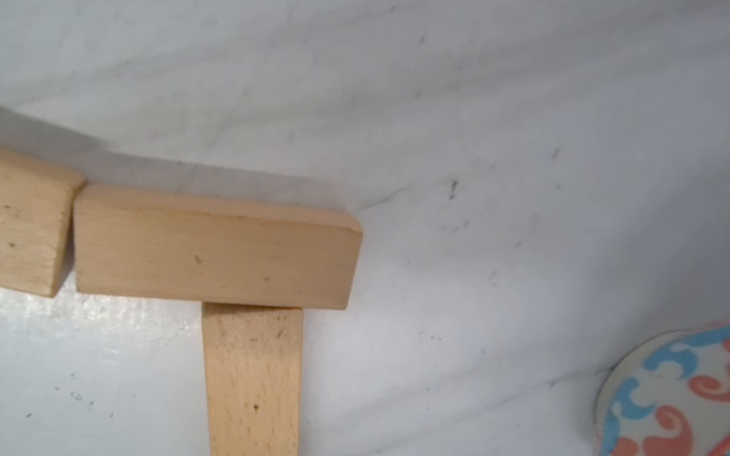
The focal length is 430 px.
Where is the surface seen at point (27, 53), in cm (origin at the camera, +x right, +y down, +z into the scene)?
(-7.8, -3.8, 8.8)

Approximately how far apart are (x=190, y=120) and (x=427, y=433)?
0.450 ft

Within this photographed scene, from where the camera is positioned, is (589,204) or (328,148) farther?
(589,204)

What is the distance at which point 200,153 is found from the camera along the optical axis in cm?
10.9

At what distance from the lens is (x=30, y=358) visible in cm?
10.8

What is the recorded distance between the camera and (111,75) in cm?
9.6

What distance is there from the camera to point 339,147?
12.2 centimetres

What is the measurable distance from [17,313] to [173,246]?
0.173 feet

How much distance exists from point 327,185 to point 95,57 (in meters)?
0.07

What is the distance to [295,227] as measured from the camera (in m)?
0.11

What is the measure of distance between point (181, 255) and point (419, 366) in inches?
3.69

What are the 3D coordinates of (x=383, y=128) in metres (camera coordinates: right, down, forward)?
(0.003, -0.025, 0.125)

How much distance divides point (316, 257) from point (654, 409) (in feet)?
0.40

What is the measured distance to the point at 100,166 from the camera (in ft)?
0.33

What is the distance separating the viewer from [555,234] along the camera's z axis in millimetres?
158

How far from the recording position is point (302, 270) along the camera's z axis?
115 mm

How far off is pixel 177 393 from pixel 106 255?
55 mm

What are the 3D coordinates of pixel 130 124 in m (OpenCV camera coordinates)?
(-0.059, -0.024, 0.101)

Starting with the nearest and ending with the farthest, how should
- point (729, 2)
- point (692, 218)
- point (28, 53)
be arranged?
point (28, 53) → point (729, 2) → point (692, 218)

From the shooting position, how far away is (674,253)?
7.07 inches

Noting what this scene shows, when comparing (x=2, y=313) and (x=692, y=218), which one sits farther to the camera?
(x=692, y=218)

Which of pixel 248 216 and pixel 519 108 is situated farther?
pixel 519 108

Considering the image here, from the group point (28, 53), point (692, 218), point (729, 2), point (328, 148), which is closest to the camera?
point (28, 53)
